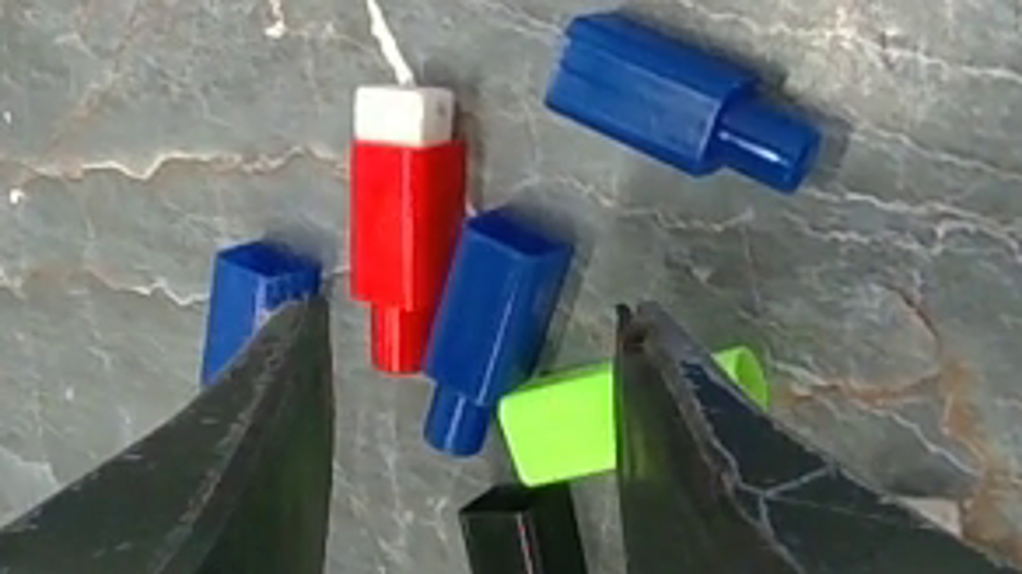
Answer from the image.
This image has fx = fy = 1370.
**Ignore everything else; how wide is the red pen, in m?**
0.015

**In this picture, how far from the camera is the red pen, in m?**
0.186

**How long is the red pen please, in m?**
0.040

